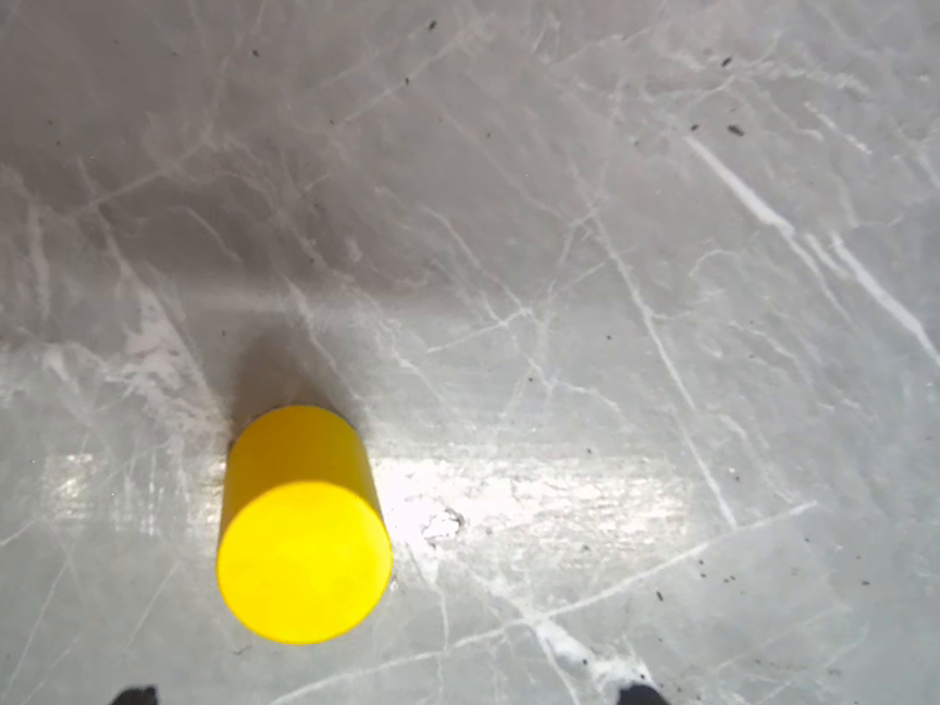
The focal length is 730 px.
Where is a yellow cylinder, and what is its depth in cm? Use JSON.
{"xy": [298, 519], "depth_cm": 12.2}
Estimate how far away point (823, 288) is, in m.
0.160
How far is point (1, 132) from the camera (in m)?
0.128
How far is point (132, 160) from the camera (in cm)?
13.2
